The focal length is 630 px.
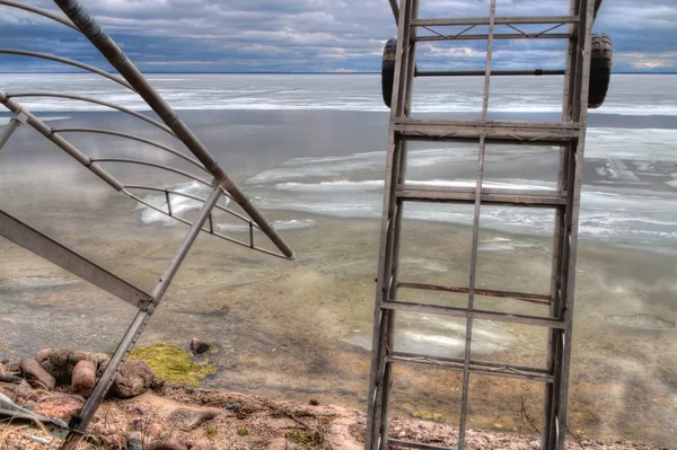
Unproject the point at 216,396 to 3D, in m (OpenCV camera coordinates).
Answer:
(-1.98, 2.78, 10.24)

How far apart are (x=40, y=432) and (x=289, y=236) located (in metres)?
12.2

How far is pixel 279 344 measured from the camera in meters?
12.4

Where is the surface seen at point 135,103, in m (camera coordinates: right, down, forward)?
(-19.55, -11.76, 61.03)

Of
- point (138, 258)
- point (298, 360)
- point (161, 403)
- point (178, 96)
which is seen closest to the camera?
point (161, 403)

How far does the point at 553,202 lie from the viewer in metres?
5.96

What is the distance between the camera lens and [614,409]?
10.3 m

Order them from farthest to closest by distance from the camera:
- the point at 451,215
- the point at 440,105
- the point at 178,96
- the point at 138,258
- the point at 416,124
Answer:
1. the point at 178,96
2. the point at 440,105
3. the point at 451,215
4. the point at 138,258
5. the point at 416,124

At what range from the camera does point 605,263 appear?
643 inches

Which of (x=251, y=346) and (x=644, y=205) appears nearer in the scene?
(x=251, y=346)

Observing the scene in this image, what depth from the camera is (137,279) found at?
15.3 m

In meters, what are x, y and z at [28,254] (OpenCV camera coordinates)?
(-8.27, 0.78, 16.89)

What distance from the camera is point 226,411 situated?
973cm

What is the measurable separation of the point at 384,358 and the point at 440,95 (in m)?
70.6

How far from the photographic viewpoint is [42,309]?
44.6 ft

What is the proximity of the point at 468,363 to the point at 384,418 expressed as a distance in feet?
7.40

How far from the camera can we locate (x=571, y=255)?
5648mm

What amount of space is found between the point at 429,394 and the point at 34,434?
6.21 meters

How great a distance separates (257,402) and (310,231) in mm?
9436

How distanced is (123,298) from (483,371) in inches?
144

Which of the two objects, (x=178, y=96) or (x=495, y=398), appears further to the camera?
(x=178, y=96)

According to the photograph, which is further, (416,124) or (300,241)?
(300,241)

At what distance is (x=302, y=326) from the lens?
1309 cm
